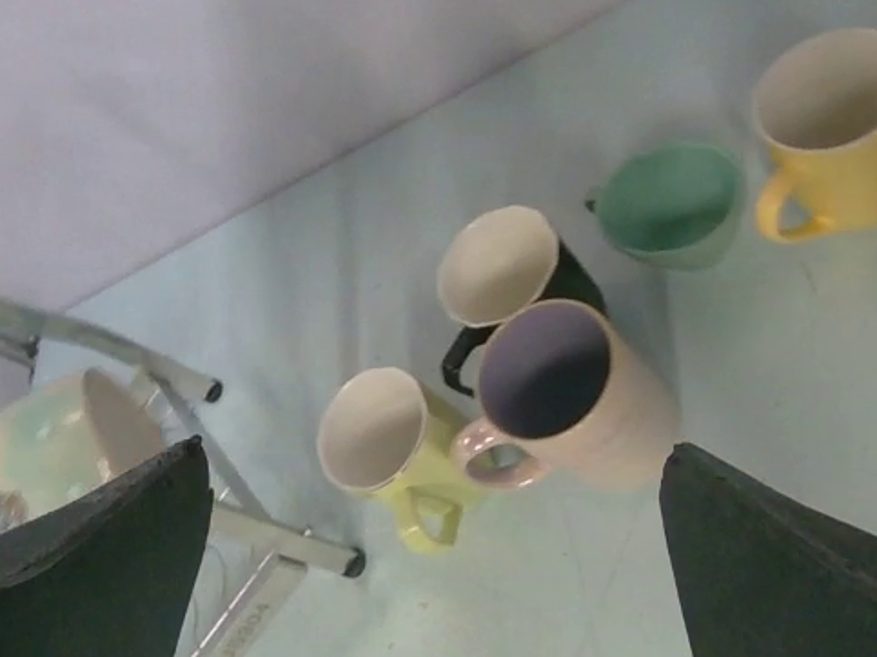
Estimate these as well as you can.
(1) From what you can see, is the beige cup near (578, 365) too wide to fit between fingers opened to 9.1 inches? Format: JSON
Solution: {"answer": false}
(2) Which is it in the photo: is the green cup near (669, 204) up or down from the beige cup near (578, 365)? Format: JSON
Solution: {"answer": "up"}
